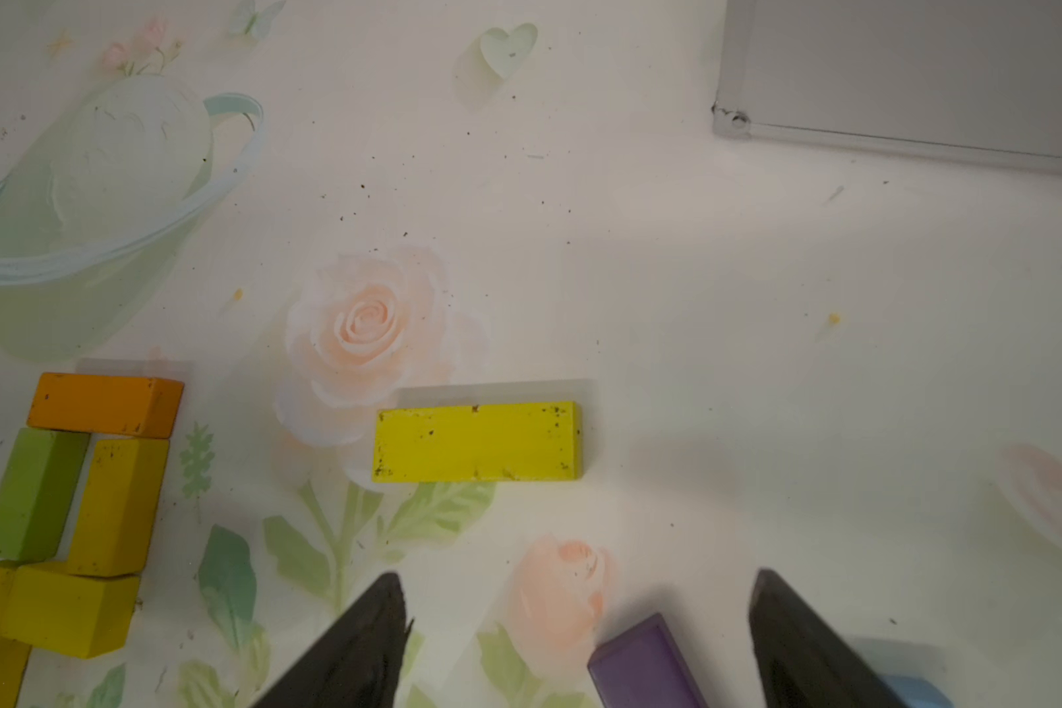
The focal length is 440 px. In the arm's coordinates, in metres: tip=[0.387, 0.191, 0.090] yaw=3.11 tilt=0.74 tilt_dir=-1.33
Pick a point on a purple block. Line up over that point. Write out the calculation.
Purple block: pixel (637, 667)
Spot straight below the gripper: (629, 525)
Offset right in the picture ≈ 0.003 m
Offset up in the picture ≈ -0.040 m
Picture right, in the arm's axes = (cos(yaw), sin(yaw)) = (cos(3.11), sin(3.11)) = (-1.000, 0.032)
Picture up, in the arm's axes = (-sin(yaw), cos(yaw)) = (-0.032, -1.000)
Move = offset right * picture right + offset up * picture up = 0.003 * (-1.000, 0.032) + (-0.040) * (-0.032, -1.000) = (-0.002, 0.040) m
Target = tip + move = (0.387, 0.191) + (-0.002, 0.040) = (0.385, 0.231) m
Length of the move = sqrt((-0.002)^2 + 0.040^2) = 0.040 m
Already lined up (within 0.02 m)? 0.040 >= 0.02, so no
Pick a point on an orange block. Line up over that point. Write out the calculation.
Orange block: pixel (80, 403)
Spot straight below the gripper: (629, 525)
Offset right in the picture ≈ -0.287 m
Offset up in the picture ≈ 0.047 m
Picture right, in the arm's axes = (cos(yaw), sin(yaw)) = (cos(3.11), sin(3.11)) = (-1.000, 0.032)
Picture up, in the arm's axes = (-sin(yaw), cos(yaw)) = (-0.032, -1.000)
Move = offset right * picture right + offset up * picture up = -0.287 * (-1.000, 0.032) + 0.047 * (-0.032, -1.000) = (0.285, -0.056) m
Target = tip + move = (0.387, 0.191) + (0.285, -0.056) = (0.672, 0.135) m
Length of the move = sqrt(0.285^2 + (-0.056)^2) = 0.290 m
Already lined up (within 0.02 m)? 0.290 >= 0.02, so no
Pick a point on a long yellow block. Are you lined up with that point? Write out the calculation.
Long yellow block: pixel (128, 463)
Spot straight below the gripper: (629, 525)
Offset right in the picture ≈ -0.244 m
Offset up in the picture ≈ 0.019 m
Picture right, in the arm's axes = (cos(yaw), sin(yaw)) = (cos(3.11), sin(3.11)) = (-1.000, 0.032)
Picture up, in the arm's axes = (-sin(yaw), cos(yaw)) = (-0.032, -1.000)
Move = offset right * picture right + offset up * picture up = -0.244 * (-1.000, 0.032) + 0.019 * (-0.032, -1.000) = (0.243, -0.027) m
Target = tip + move = (0.387, 0.191) + (0.243, -0.027) = (0.630, 0.164) m
Length of the move = sqrt(0.243^2 + (-0.027)^2) = 0.244 m
Lined up (within 0.02 m)? 0.244 >= 0.02, so no
